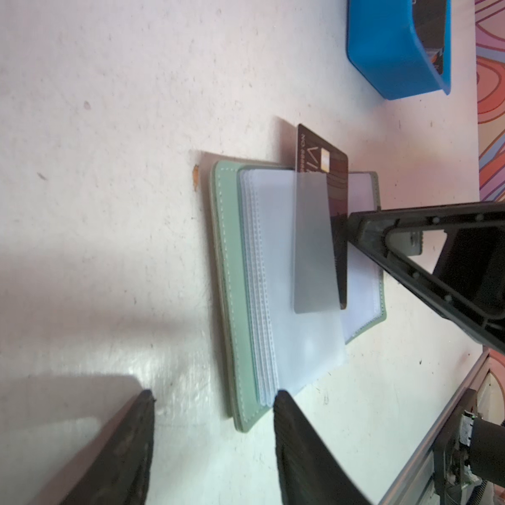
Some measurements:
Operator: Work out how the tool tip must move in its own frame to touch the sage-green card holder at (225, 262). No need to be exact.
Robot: Right: 5 millimeters, up: 35 millimeters, forward: 32 millimeters.
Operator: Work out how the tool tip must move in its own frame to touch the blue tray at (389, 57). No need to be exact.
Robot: Right: 117 millimeters, up: 110 millimeters, forward: 154 millimeters.
